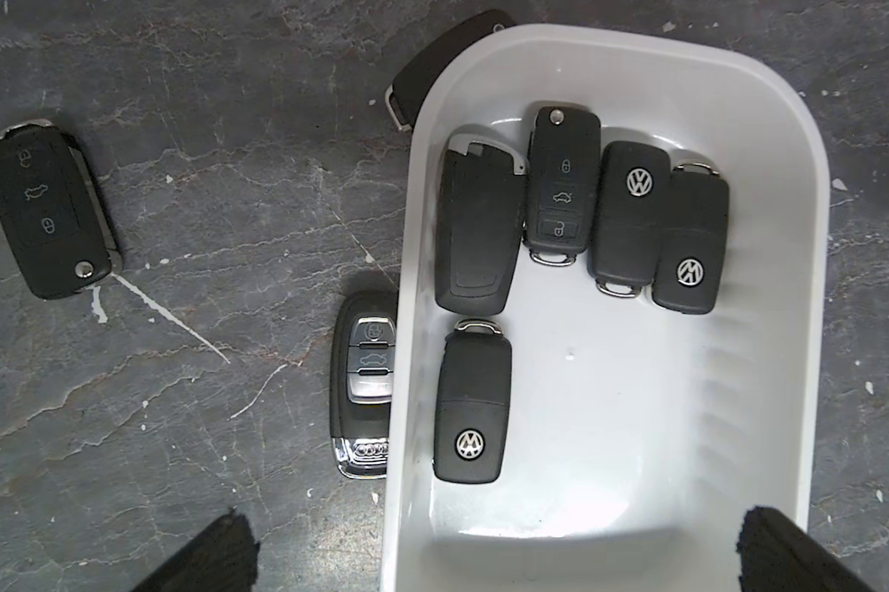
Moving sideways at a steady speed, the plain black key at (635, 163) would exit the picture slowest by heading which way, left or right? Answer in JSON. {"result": "left"}
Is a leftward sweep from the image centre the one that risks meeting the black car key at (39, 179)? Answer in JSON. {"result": "yes"}
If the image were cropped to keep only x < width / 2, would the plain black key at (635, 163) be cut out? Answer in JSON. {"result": "yes"}
